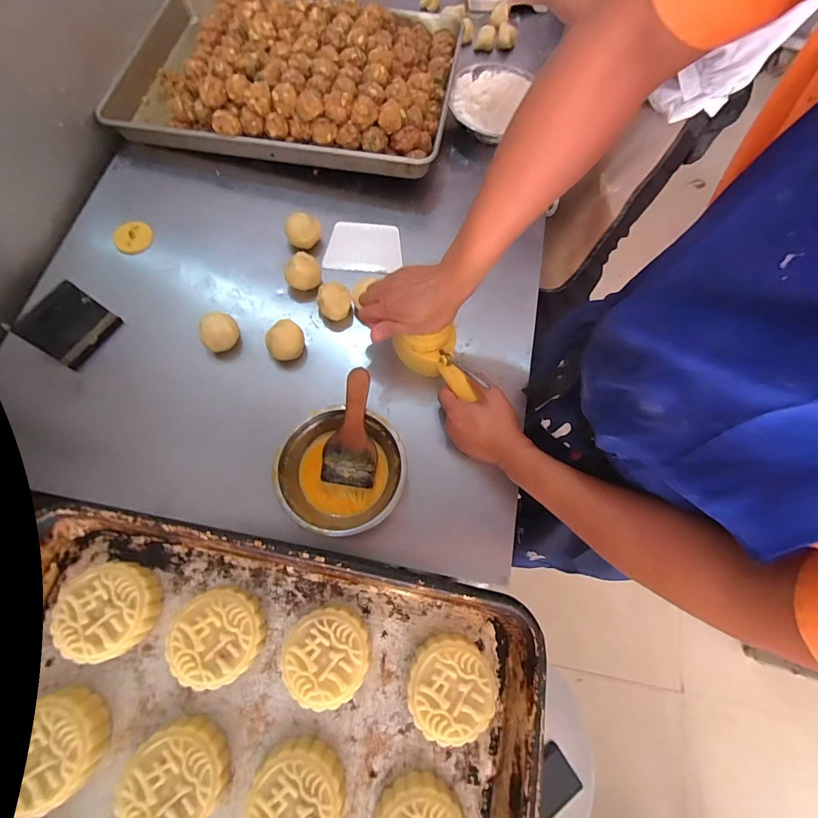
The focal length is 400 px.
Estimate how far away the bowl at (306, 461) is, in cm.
53.9
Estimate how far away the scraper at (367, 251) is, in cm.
68.0
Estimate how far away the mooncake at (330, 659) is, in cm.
31.1
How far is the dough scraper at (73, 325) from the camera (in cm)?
58.0
